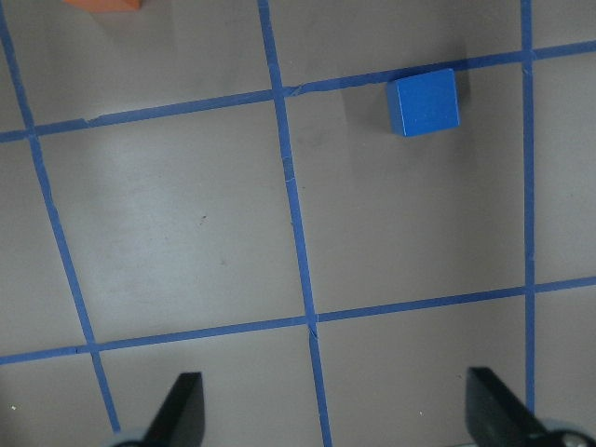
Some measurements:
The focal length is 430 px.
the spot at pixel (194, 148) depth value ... 16.8 inches
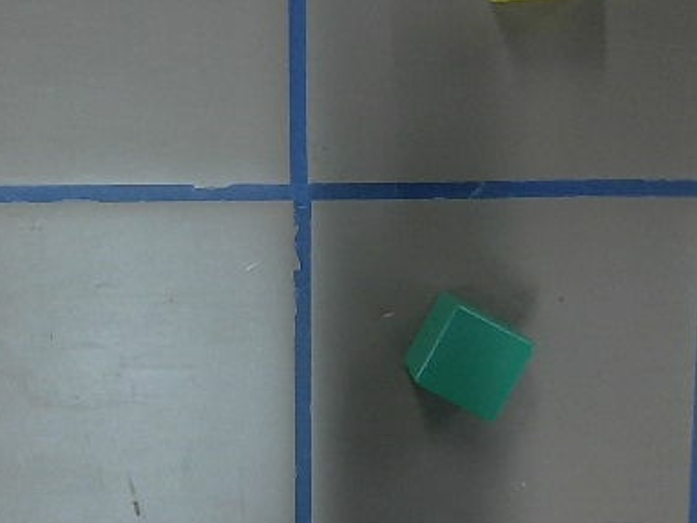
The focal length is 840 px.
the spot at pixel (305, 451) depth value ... 20.2 inches
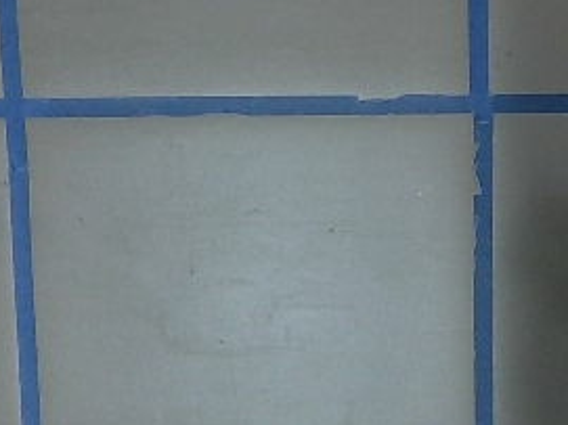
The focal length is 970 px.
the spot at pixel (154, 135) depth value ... 20.2 inches
